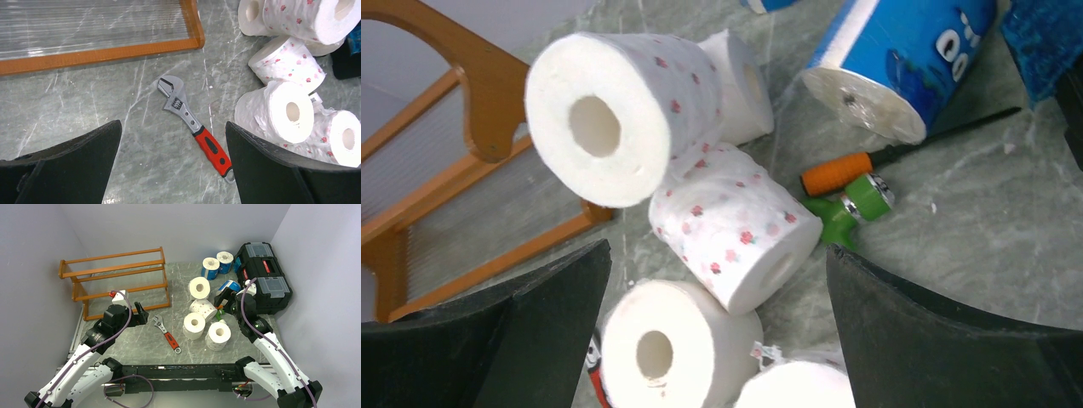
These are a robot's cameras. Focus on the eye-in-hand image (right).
I need the actual distance from the white roll at (x=676, y=353) to the blue roll at (x=906, y=60), not the on-screen one. (Unit: centimeters) Use a full sentence.
Answer: The 3D distance between the white roll at (x=676, y=353) and the blue roll at (x=906, y=60) comes to 26.9 cm.
I need the actual distance from pixel (x=780, y=240) to pixel (x=674, y=166), not the on-screen one. (Unit: centimeters) Use a full sentence.
Answer: The 3D distance between pixel (x=780, y=240) and pixel (x=674, y=166) comes to 9.3 cm.
I need the actual distance from pixel (x=773, y=52) to pixel (x=411, y=177), not the on-screen one. (Unit: centimeters) Use a full sentence.
Answer: The 3D distance between pixel (x=773, y=52) and pixel (x=411, y=177) comes to 45.3 cm.
I need the actual distance from pixel (x=433, y=107) to pixel (x=955, y=134), not the on-screen one. (Unit: centimeters) Use a full sentence.
Answer: The 3D distance between pixel (x=433, y=107) and pixel (x=955, y=134) comes to 56.2 cm.
Does the blue roll at (x=906, y=60) appear closer to the camera than pixel (x=955, y=134) in this picture? Answer yes or no.
Answer: Yes.
Would you say the white roll at (x=676, y=353) sits under 50 cm away from the camera? Answer yes or no.
Answer: Yes.
How far from the camera would you say pixel (x=433, y=107) is (centimeters)? Use a full sentence.
Answer: From the lens, pixel (x=433, y=107) is about 43.3 cm away.
Which is the more distant of pixel (x=780, y=240) and pixel (x=773, y=52)? Use a full sentence.
Answer: In this photo, of pixel (x=780, y=240) and pixel (x=773, y=52), the more distant one is pixel (x=773, y=52).
